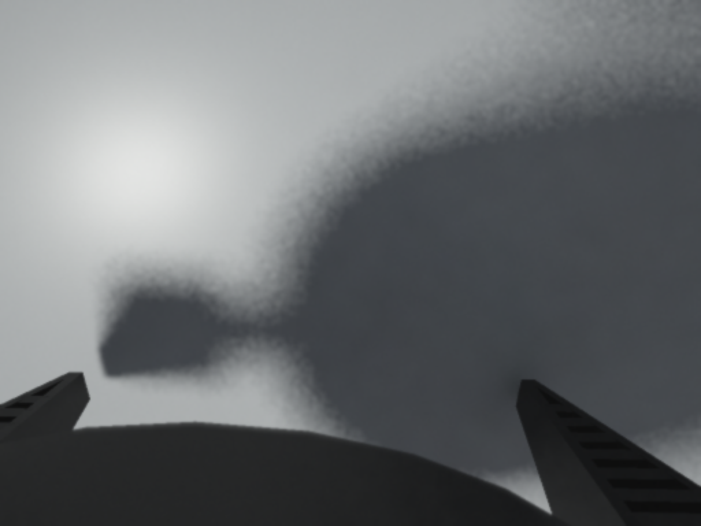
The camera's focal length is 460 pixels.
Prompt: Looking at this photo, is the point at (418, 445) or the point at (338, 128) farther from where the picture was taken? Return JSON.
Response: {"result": "point at (418, 445)"}

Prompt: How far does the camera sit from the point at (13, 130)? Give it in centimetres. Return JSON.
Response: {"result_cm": 8.0}

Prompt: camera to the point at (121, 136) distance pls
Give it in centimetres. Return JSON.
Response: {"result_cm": 8.0}

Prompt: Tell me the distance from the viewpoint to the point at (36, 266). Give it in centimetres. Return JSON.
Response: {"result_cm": 9.1}

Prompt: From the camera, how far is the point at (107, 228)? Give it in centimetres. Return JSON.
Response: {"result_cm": 8.7}

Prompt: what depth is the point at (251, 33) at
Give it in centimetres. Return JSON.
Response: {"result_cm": 7.2}

